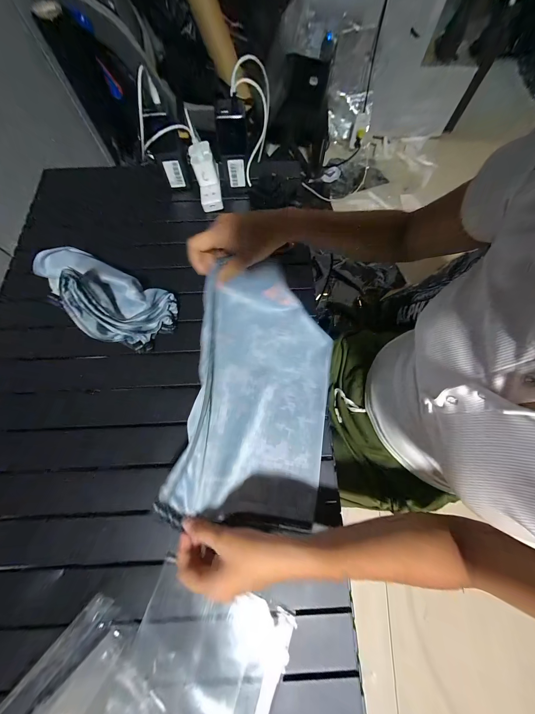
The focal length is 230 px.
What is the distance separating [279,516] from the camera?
318 millimetres

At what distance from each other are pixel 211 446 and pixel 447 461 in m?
0.254

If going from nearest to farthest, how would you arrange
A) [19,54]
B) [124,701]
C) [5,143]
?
[124,701]
[19,54]
[5,143]

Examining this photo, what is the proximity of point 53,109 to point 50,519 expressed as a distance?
1.217m

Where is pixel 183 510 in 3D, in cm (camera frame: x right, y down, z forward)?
(-9.9, 18.1, 27.1)

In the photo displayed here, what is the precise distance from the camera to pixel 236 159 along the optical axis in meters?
0.443

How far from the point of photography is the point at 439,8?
0.827 m

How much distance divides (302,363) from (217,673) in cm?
39.6

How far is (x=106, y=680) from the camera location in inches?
10.47

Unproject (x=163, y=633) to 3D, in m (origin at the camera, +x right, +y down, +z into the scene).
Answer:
(-0.127, 0.338, 0.282)

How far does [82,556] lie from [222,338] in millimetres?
348

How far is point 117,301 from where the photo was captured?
37.4 centimetres

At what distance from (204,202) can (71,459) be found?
512 millimetres

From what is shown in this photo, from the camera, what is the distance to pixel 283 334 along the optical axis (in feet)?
1.260

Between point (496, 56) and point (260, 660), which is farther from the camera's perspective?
point (496, 56)

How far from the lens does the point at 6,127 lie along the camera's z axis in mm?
772

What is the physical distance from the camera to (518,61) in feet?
3.461

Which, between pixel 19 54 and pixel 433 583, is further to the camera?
pixel 19 54

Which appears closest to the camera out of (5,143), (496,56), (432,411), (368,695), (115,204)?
(432,411)

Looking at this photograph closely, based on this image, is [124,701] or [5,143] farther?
[5,143]

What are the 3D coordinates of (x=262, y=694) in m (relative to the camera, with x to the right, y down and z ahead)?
(-0.005, 0.392, 0.269)

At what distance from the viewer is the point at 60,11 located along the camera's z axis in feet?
2.015

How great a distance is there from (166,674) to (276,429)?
30.3cm
